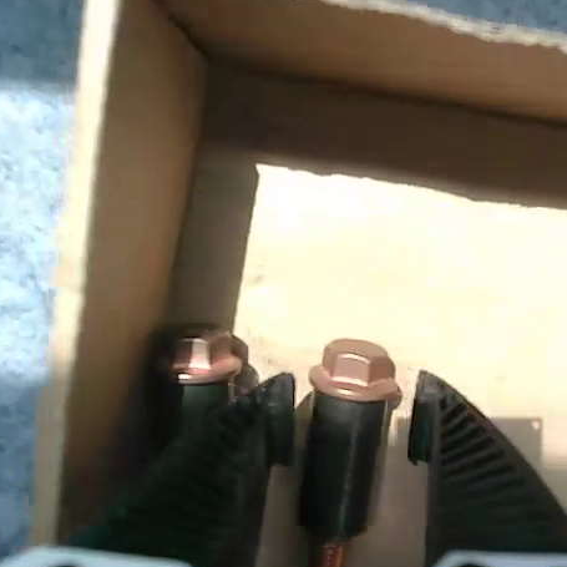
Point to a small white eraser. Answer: Small white eraser not found
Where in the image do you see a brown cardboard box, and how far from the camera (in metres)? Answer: (128, 236), 0.10 m
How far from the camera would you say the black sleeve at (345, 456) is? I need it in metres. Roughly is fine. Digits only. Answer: 0.12
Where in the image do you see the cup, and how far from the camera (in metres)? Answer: Not in view
